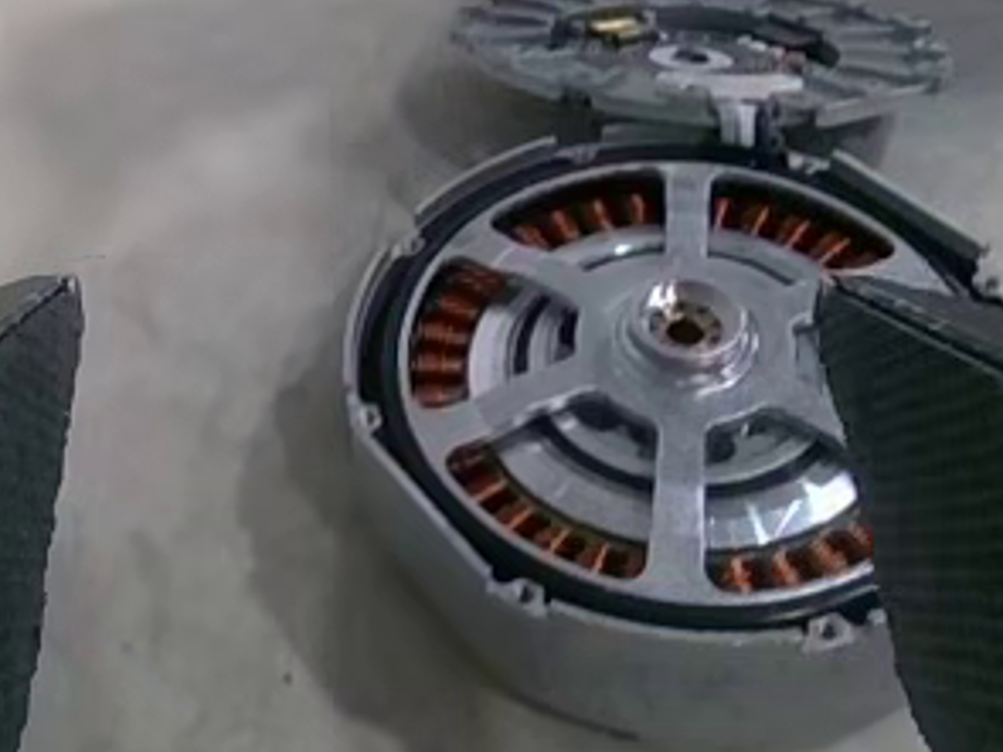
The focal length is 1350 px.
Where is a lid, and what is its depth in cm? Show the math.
Location: (719, 52)
Opposite edges: (453, 35), (947, 78)
Size in pixels = √((947 − 453)² + (78 − 35)²) = 496 px
True size ≈ 8.7 cm
Depth = focal length × true size / size in pixels = 1350 × 8.7 / 496 = 23.7 cm
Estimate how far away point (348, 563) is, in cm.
19.1
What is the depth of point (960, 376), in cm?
8.3
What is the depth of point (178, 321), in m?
0.23
